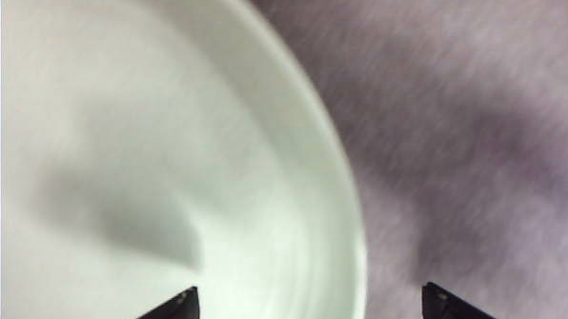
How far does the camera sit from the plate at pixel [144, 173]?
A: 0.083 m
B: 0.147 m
B
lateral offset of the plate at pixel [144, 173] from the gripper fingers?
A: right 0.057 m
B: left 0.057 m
B
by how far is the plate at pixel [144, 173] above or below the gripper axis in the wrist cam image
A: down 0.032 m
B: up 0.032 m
B
